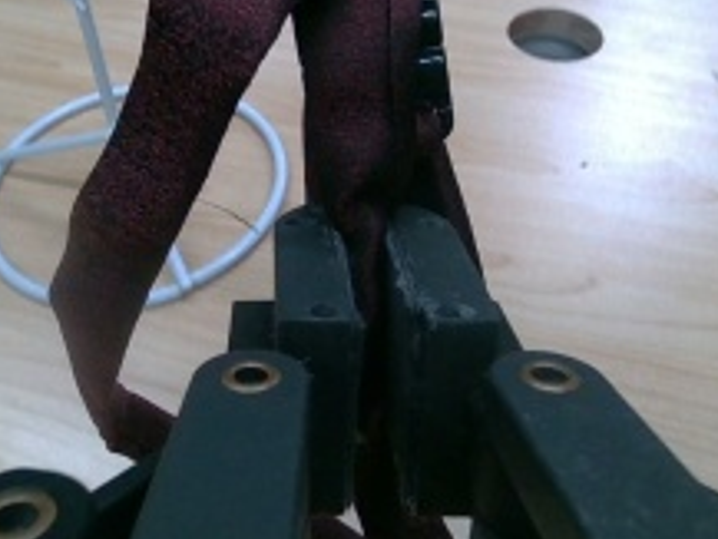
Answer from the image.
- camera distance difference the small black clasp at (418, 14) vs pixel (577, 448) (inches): 1.2
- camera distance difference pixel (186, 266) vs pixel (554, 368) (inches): 8.3
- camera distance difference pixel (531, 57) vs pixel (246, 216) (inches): 2.8
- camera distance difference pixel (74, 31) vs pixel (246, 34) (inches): 12.0
